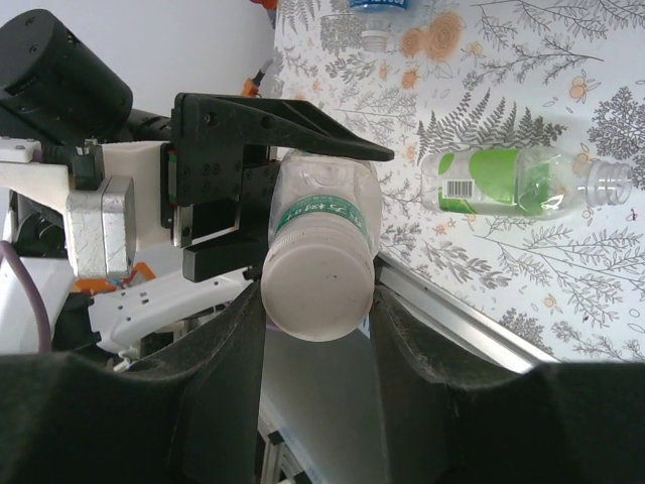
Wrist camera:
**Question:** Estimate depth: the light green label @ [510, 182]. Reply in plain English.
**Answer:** Around 30.6 cm.

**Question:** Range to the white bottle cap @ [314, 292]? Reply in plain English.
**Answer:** 13.5 cm, roughly.

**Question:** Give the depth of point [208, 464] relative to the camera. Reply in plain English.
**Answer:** I'd estimate 7.7 cm.

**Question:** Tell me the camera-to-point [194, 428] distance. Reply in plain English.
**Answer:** 6.7 cm or so.

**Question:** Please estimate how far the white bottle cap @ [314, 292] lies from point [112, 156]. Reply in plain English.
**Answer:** Just about 12.5 cm.

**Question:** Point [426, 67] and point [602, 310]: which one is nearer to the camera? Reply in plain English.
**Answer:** I'd say point [602, 310].

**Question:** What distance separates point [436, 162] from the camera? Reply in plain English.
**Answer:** Somewhere near 36.7 cm.

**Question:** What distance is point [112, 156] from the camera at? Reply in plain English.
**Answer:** The camera is 18.8 cm from point [112, 156].

